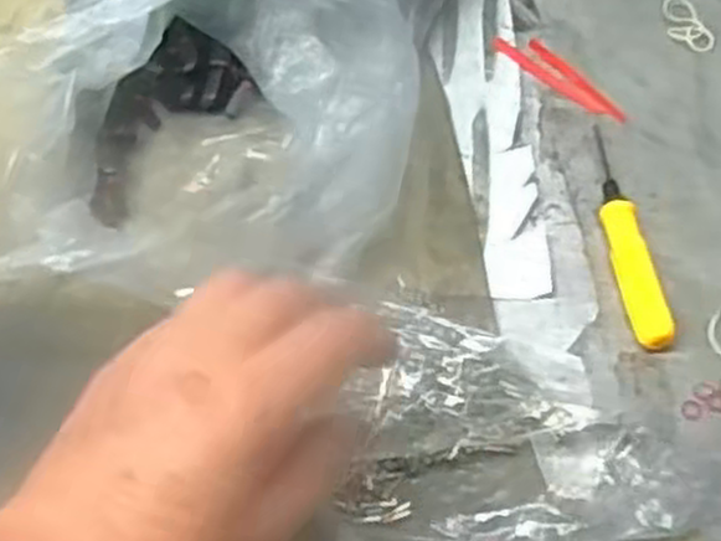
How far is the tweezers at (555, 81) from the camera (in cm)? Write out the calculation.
Edges: (499, 37), (614, 120)
Physical span parallel to the image plane ~ 7.2 cm
Apparent span = sqrt((614 - 499)**2 + (120 - 37)**2) = 142 px
Focal length ~ 980 px
Distance = focal length * physical span / apparent span = 980 * 7.2 / 142 = 49.7 cm
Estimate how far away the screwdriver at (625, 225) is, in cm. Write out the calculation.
Edges: (593, 126), (670, 346)
Physical span parallel to the image plane ~ 10.1 cm
Apparent span = sqrt((670 - 593)**2 + (346 - 126)**2) = 233 px
Distance = focal length * physical span / apparent span = 980 * 10.1 / 233 = 42.5 cm
